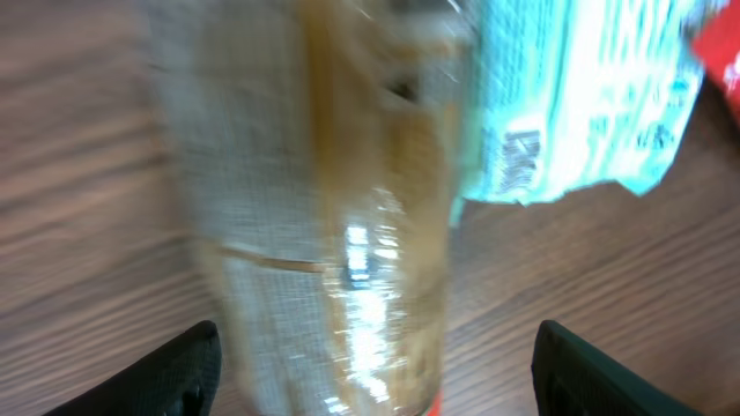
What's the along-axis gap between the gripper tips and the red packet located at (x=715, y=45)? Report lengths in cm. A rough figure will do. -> 4 centimetres
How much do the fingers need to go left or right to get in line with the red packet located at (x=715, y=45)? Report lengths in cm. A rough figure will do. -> 9 centimetres right
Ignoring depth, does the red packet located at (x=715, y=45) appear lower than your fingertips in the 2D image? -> no
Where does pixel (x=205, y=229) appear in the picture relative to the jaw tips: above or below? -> above
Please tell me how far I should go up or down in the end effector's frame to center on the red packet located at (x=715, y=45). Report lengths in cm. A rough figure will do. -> 7 centimetres up
